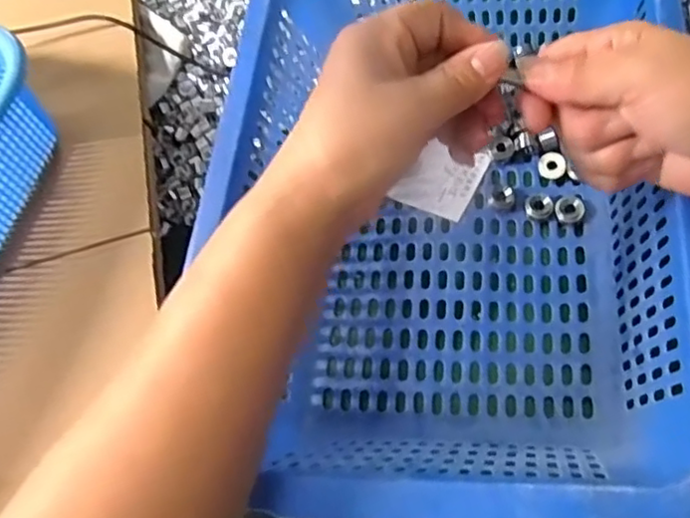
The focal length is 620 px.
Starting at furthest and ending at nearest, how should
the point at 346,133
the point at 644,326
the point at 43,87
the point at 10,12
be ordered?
the point at 10,12, the point at 43,87, the point at 644,326, the point at 346,133

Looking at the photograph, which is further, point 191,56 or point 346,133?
point 191,56

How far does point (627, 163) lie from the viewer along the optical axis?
27.3cm

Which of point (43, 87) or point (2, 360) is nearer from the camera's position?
point (2, 360)

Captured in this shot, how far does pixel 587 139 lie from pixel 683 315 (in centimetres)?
9.7

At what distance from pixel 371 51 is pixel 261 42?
0.501 ft

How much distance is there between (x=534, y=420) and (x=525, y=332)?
56mm

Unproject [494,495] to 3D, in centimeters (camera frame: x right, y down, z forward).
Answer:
(6.7, 10.4, 27.8)

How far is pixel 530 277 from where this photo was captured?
1.349 ft

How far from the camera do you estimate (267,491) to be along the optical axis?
0.31 meters

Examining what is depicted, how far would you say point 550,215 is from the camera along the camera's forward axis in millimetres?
416

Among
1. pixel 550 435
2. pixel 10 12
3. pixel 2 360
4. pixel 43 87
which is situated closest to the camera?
pixel 550 435

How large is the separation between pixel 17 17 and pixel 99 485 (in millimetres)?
444

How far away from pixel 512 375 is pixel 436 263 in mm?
89

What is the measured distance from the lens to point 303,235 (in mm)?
263

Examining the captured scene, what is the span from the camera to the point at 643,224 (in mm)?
333

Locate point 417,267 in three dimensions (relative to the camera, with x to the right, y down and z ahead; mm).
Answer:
(51, 6, 428)

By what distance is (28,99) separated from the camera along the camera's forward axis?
42.8 centimetres

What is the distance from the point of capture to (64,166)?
0.45 meters

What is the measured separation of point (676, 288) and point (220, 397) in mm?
216

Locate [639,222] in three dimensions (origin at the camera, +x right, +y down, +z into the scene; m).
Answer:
(0.173, -0.020, 0.339)

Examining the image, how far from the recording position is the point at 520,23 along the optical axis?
0.43m

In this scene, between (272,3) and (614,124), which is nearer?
(614,124)
